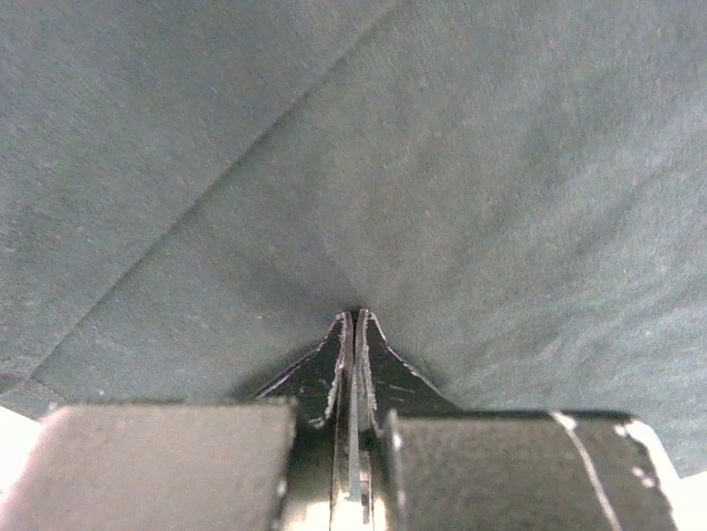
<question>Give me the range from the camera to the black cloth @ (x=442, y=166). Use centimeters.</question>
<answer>Its depth is about 12.1 cm.</answer>
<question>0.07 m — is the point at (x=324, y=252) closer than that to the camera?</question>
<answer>Nope</answer>
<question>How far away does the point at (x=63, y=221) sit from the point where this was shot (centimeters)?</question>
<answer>Estimated at 13.1 cm.</answer>
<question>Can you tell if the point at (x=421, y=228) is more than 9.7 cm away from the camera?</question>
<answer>Yep</answer>
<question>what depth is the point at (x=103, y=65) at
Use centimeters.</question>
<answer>10.6 cm or so.</answer>
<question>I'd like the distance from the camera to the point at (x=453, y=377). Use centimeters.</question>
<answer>Approximately 17.1 cm.</answer>
